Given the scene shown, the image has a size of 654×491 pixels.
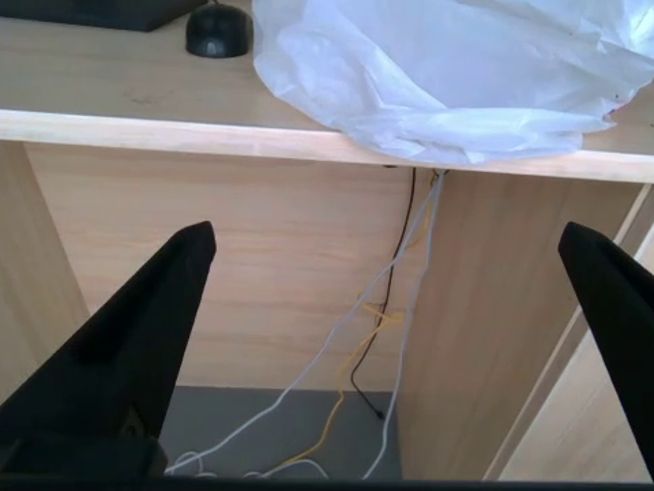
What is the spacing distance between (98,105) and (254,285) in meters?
0.639

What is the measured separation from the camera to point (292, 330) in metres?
0.956

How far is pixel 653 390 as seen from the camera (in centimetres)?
8.5

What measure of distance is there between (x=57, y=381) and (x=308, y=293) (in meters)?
0.821

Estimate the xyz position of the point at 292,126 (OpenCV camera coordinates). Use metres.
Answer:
(-0.021, -0.068, 0.257)

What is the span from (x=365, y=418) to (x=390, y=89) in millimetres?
909

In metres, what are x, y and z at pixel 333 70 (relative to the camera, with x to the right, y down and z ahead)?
(0.002, -0.098, 0.251)

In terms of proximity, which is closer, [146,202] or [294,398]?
[146,202]

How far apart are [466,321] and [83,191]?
2.164 feet

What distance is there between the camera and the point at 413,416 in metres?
0.859

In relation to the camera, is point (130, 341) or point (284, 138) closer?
point (130, 341)

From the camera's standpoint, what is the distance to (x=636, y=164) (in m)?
0.258

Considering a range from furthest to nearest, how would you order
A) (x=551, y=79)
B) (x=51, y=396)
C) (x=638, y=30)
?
(x=551, y=79) > (x=638, y=30) > (x=51, y=396)

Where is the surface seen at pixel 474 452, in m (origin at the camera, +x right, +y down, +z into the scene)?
(0.182, 0.259, 0.541)

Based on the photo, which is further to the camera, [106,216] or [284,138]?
[106,216]

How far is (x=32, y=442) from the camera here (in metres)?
0.066

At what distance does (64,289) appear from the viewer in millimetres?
861

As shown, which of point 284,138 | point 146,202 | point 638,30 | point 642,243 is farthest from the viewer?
point 146,202

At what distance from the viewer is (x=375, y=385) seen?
1039mm

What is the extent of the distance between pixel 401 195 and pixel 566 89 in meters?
0.535

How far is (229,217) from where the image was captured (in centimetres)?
79.7

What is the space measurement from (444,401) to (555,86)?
559 millimetres

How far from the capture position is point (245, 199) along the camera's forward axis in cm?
77.3
